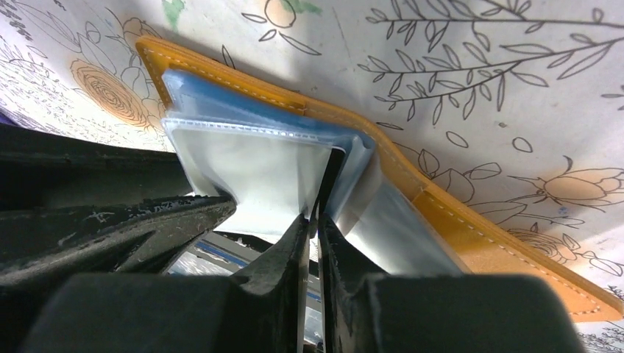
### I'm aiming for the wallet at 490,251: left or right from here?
right

